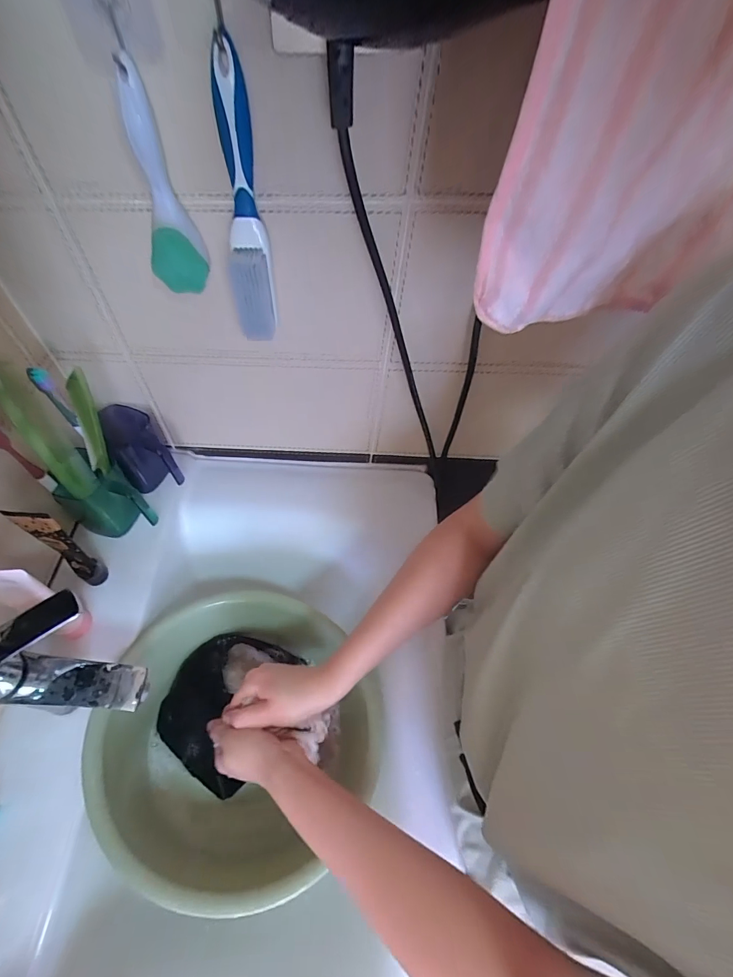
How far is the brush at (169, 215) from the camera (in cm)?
31.5
